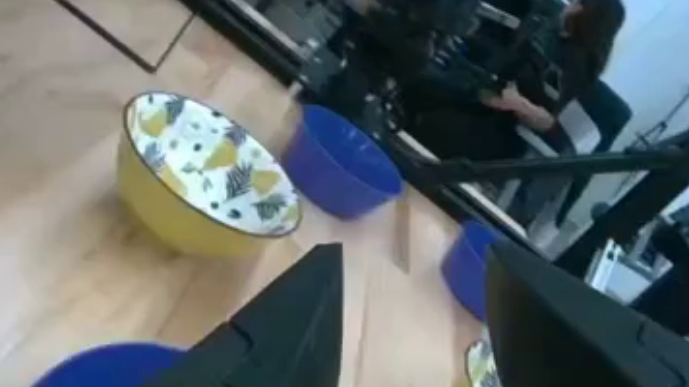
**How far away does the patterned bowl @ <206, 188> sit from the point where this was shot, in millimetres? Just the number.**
415

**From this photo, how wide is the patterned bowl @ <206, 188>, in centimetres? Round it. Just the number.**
11

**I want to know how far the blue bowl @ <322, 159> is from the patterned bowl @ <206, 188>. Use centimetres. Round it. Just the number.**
14

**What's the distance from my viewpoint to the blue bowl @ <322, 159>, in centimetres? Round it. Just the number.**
54

